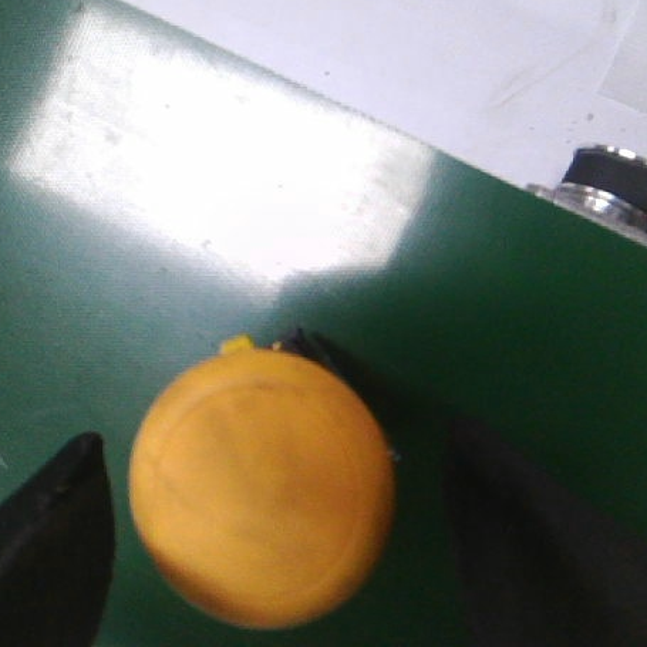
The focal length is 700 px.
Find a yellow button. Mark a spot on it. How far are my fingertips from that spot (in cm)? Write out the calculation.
Where the fingertips would meet: pixel (286, 481), depth ~ 11.7 cm
Yellow button: pixel (262, 479), depth ~ 10.5 cm
Forward = object depth - fingertip depth = 10.5 - 11.7 = -1.2 cm
Right of the fingertips ~ -0.4 cm
Down from the fingertips ~ -0.3 cm
Total distance = sqrt(forward**2 + right**2 + down**2) = sqrt((-1.2)**2 + (-0.4)**2 + (-0.3)**2) = 1.3 cm
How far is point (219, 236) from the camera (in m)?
0.17
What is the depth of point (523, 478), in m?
0.09
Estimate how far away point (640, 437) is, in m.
0.16
